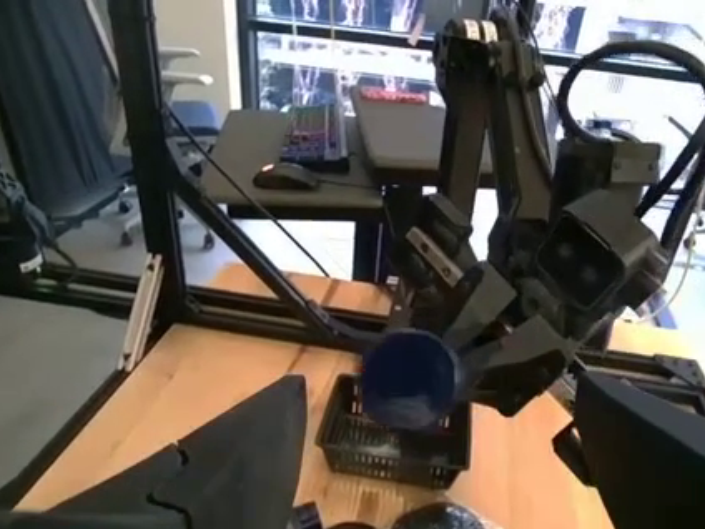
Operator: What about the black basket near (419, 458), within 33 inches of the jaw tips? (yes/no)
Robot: yes
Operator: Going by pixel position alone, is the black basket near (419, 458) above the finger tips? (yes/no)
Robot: no
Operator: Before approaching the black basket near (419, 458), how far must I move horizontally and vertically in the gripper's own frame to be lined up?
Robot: right by 0.4 inches, down by 11.1 inches
